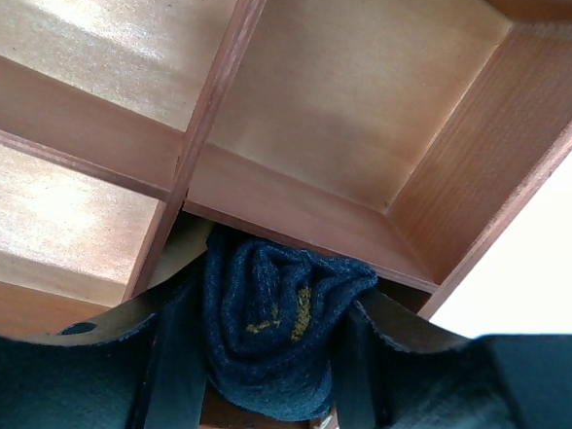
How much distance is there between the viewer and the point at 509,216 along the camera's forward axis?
0.354ft

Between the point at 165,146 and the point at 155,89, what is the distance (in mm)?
22

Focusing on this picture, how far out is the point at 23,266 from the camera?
141 mm

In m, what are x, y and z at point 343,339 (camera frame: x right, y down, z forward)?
(0.015, 0.032, 0.096)

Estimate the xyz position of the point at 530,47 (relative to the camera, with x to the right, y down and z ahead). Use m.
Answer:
(0.075, -0.051, 0.115)

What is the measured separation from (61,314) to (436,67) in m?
0.16

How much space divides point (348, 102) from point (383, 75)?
1.4 centimetres

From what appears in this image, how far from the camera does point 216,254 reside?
107mm

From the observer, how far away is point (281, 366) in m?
0.10

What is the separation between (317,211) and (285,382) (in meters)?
0.05

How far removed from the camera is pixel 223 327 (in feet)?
0.33

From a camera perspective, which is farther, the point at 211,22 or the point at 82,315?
the point at 82,315

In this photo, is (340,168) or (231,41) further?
(340,168)

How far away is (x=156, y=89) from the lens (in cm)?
11.6

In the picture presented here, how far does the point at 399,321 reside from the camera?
82mm

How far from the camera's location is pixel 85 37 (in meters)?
0.11

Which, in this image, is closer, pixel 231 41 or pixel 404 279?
pixel 231 41

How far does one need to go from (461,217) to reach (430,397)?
0.08 m

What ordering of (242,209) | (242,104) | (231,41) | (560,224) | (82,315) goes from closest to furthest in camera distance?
(231,41)
(242,209)
(242,104)
(82,315)
(560,224)

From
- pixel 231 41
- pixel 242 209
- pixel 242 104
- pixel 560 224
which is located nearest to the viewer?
pixel 231 41

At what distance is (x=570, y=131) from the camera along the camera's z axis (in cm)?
9.7

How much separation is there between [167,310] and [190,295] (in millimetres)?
17

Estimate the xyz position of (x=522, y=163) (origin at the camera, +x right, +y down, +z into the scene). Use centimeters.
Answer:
(6.6, -1.4, 10.5)
